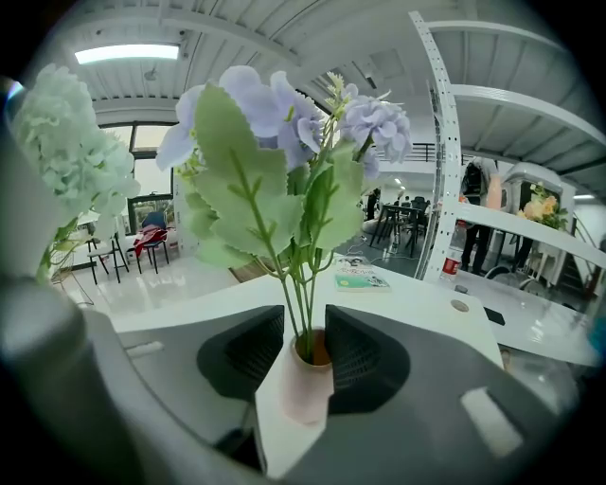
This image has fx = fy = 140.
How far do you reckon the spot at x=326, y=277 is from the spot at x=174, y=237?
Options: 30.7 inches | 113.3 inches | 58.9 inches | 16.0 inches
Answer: 113.3 inches
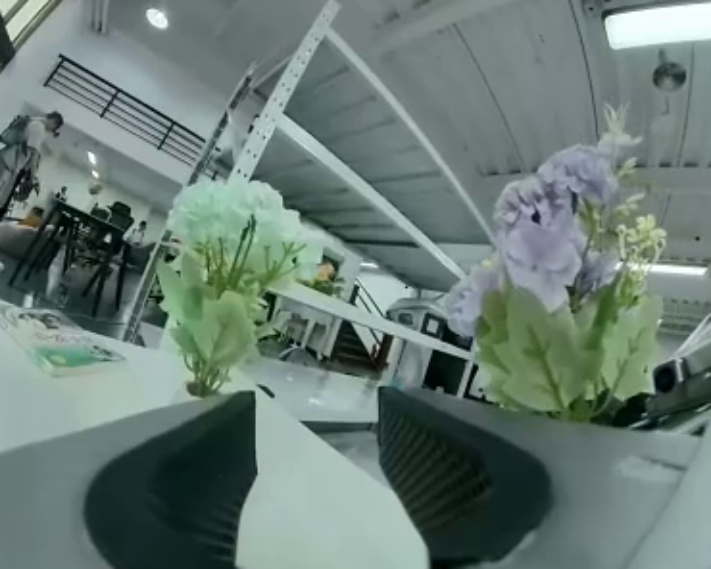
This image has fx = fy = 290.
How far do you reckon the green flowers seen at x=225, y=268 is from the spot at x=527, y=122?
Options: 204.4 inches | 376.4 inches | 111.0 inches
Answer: 111.0 inches
